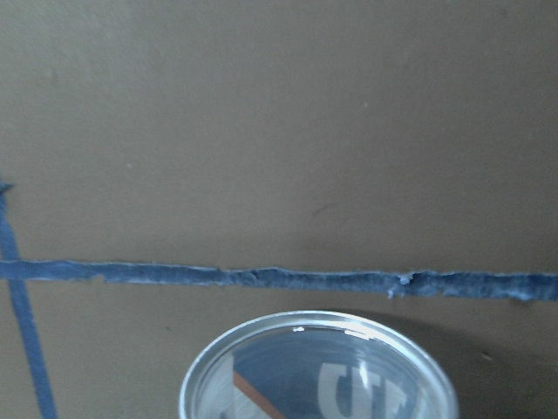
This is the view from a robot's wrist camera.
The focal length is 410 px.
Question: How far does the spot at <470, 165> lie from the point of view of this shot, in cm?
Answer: 13.5

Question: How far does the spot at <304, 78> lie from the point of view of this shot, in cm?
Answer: 13.8

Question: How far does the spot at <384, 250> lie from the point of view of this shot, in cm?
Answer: 14.8

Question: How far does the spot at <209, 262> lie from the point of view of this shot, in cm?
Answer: 16.4

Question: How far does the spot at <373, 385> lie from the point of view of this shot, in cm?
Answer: 15.4

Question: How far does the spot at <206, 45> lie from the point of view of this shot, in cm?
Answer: 14.2

